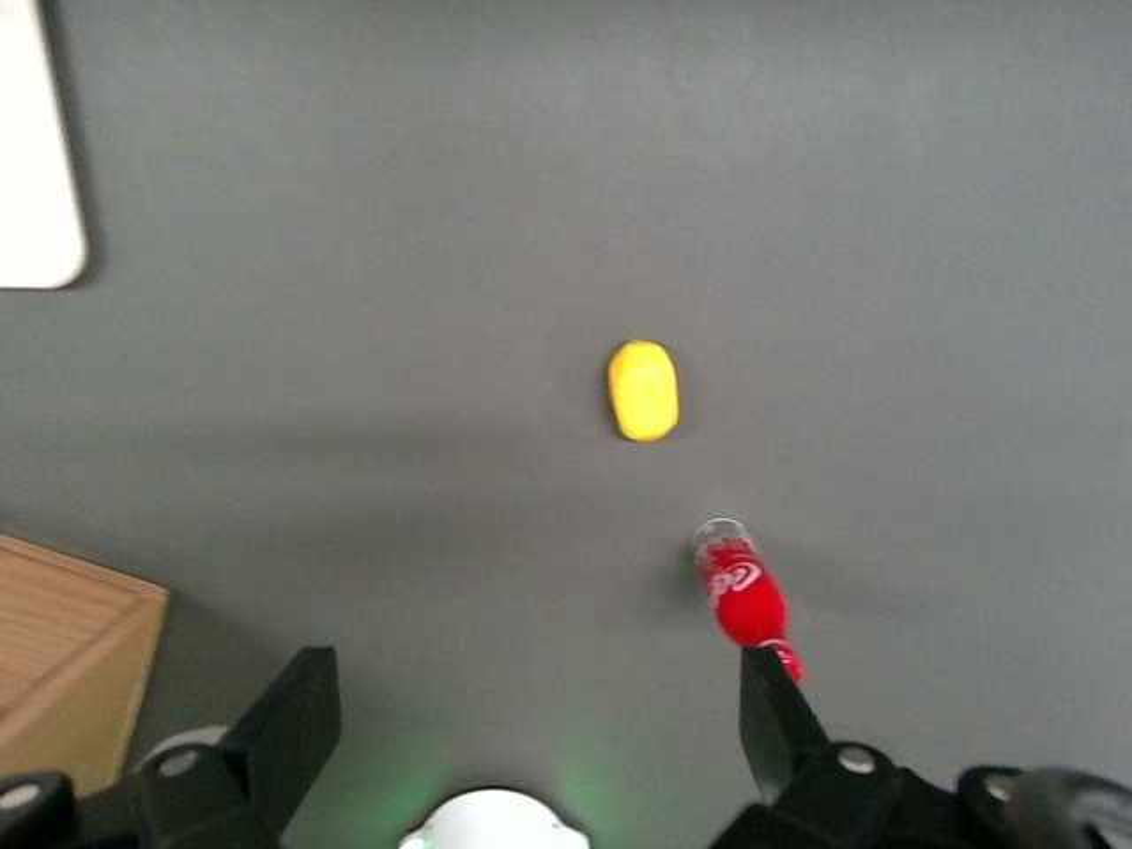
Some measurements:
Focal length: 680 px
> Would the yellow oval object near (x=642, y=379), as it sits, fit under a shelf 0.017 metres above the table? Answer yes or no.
no
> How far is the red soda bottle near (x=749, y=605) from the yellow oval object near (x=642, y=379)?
0.181 metres
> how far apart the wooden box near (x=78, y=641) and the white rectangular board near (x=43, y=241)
0.309 metres
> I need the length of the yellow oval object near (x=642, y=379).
0.079 metres
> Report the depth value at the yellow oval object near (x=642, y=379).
0.519 metres
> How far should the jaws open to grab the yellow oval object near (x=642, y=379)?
0.051 metres
